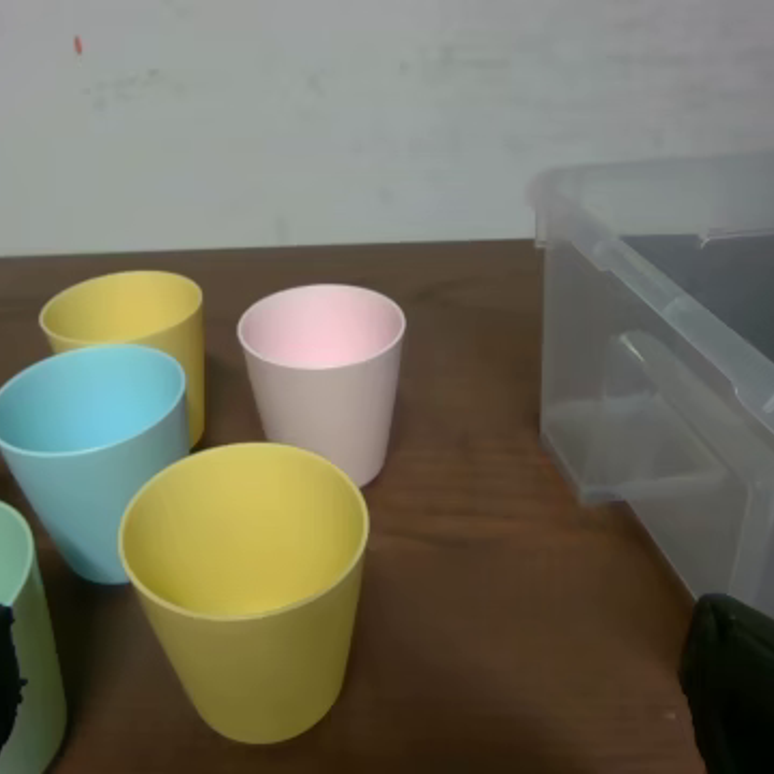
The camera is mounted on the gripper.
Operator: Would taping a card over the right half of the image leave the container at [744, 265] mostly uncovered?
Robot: no
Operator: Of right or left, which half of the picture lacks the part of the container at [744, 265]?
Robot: left
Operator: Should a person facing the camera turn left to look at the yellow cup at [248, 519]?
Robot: no
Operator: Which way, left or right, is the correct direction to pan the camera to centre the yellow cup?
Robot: left
